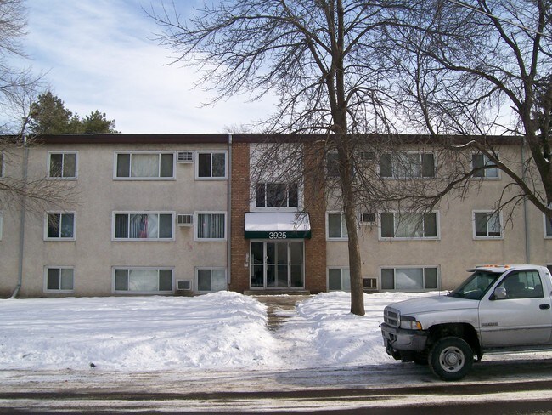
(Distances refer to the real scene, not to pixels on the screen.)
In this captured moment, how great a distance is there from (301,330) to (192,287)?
942 cm

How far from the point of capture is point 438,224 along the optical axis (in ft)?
69.5

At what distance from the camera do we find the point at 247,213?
2077cm

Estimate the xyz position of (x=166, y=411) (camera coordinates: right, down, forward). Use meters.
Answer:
(-1.42, 2.64, 6.61)

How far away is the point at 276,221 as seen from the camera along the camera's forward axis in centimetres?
2028

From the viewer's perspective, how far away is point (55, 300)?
61.3 feet

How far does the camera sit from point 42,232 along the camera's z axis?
21109 mm

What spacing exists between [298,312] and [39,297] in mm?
11739

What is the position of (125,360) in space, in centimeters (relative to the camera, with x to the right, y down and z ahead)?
(-282, 285, 952)

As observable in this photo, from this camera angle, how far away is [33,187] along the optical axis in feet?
61.2

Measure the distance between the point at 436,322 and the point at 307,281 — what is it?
42.2ft

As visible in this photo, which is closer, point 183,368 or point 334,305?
point 183,368

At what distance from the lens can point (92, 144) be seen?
21219 mm

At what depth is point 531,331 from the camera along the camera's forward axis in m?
8.07

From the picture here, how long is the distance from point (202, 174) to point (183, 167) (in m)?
0.82

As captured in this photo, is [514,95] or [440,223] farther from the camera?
[440,223]

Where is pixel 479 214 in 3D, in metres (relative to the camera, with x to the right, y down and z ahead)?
(8.52, 0.30, 21.30)

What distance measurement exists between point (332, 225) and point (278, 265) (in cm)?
277

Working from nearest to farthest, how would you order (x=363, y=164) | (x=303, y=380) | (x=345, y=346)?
1. (x=303, y=380)
2. (x=345, y=346)
3. (x=363, y=164)

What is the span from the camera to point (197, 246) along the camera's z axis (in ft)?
68.6

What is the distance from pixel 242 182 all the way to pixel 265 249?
9.60 feet

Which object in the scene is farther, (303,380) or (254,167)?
(254,167)

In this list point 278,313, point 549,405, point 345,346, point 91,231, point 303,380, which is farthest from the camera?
point 91,231
